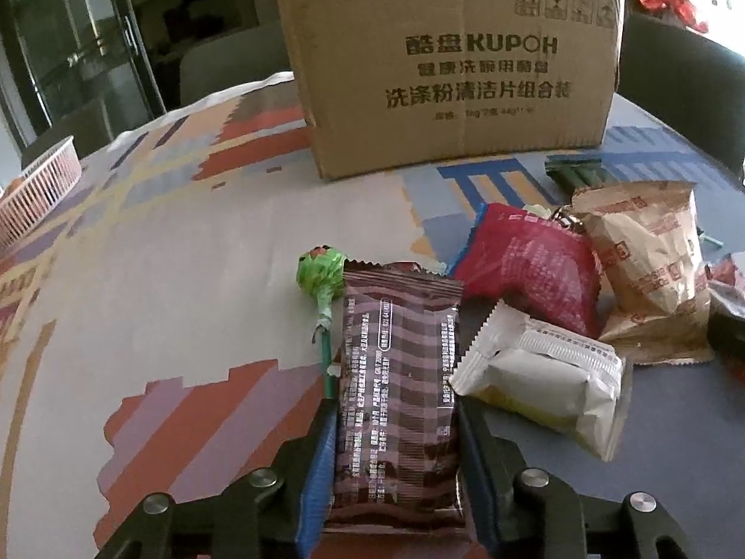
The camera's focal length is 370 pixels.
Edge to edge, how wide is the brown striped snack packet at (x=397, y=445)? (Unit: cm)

My estimate is 3.6 cm.

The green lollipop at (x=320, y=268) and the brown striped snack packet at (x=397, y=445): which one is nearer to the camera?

the brown striped snack packet

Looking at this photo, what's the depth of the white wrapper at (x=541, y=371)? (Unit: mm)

Close to 111 mm.

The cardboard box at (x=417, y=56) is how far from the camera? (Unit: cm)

Maybe 18.0 cm.

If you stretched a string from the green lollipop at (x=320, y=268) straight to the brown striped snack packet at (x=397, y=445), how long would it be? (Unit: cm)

Around 8.6 cm, point to point.

